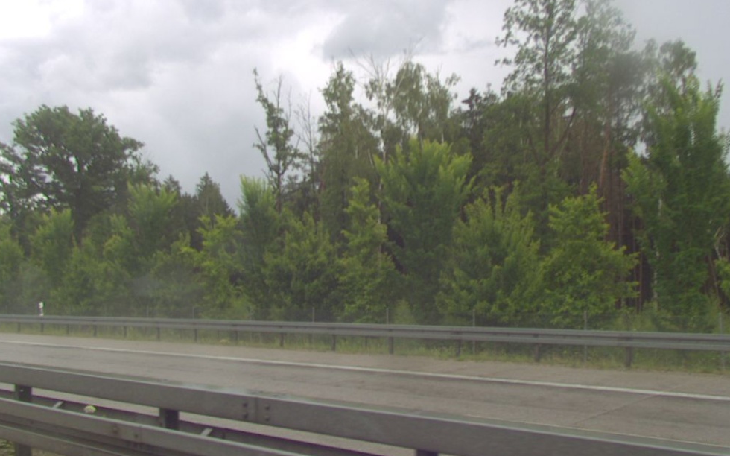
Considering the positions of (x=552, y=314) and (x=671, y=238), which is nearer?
(x=671, y=238)

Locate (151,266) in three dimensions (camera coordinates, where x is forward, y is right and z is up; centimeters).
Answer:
(3079, -898, -157)

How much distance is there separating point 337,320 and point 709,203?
11.6 meters

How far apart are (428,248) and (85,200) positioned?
6091cm

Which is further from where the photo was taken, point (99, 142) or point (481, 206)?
point (99, 142)

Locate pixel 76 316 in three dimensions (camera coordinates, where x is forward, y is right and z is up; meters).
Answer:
(33.36, -13.25, -3.93)

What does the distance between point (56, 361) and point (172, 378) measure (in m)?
5.52

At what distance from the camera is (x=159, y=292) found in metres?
30.4

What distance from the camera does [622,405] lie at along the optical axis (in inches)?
415

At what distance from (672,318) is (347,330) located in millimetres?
8002

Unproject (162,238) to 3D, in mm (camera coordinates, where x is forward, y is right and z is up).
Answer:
(32178, -8894, -445)

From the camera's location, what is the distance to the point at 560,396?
11.3 metres

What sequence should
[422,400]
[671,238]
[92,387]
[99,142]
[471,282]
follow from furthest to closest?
[99,142], [471,282], [671,238], [92,387], [422,400]

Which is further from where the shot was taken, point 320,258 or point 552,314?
point 320,258

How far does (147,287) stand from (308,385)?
1956cm

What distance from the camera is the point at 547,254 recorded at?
20623 mm

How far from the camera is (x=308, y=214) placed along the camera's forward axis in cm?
2613

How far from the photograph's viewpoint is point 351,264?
81.3ft

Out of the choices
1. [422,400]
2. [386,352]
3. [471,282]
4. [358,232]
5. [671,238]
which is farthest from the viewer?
[358,232]

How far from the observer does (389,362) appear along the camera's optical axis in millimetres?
16639

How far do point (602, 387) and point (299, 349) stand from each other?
10.0 metres

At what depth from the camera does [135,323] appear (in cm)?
2585

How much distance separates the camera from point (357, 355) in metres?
19.1
